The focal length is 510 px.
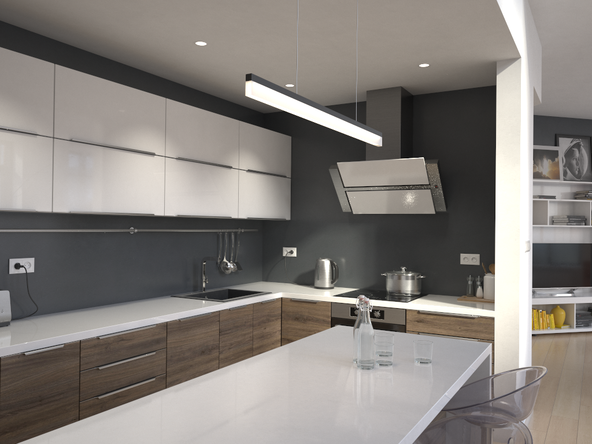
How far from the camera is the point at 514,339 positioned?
3308 mm

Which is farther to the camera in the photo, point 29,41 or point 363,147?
point 363,147

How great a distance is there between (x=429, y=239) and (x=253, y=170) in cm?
157

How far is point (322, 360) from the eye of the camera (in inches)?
81.6

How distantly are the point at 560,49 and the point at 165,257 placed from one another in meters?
3.87

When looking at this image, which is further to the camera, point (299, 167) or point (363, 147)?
point (299, 167)

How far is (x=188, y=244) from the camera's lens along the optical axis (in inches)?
162

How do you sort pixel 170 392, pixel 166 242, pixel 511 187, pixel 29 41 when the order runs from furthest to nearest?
pixel 166 242 > pixel 511 187 > pixel 29 41 > pixel 170 392

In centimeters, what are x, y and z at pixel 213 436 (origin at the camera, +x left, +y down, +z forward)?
(21, 55, 131)

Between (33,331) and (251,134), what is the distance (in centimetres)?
236

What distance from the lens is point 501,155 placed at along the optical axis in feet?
11.0

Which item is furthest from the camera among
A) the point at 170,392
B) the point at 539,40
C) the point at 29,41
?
the point at 539,40

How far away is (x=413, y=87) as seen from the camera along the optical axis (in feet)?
13.3

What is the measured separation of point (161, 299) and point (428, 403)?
2.54 m

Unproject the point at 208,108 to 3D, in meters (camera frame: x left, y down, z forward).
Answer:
(0.73, -0.95, 4.32)

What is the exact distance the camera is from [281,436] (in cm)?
132

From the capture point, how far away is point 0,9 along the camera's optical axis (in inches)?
105

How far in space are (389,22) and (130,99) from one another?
1.62 m

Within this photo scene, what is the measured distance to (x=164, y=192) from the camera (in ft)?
11.3

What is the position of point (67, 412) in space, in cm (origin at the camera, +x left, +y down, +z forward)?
(112, 93, 250)

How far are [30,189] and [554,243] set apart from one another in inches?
269

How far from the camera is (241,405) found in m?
1.54
